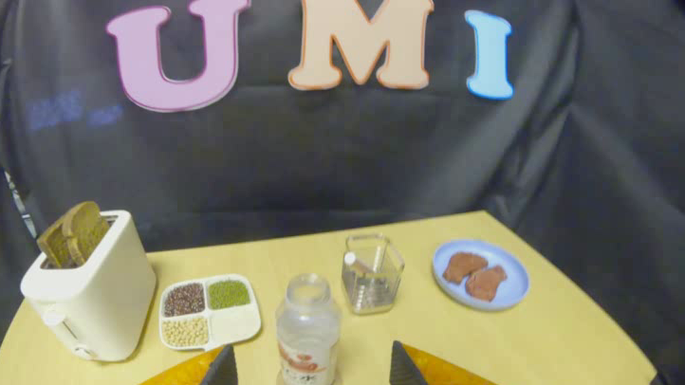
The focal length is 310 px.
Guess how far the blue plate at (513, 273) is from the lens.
52.9 cm
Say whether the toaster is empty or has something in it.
The toaster has slices of bread sticking out of its top.
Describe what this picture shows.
A robot's gripper faces a yellow table holding a white toaster with bread, a divided dish of grains or beans, a clear bottle, a clear square container and a plate with two brown pieces of food, in front of a dark backdrop with the letters UMI.
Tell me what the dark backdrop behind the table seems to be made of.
Black fabric
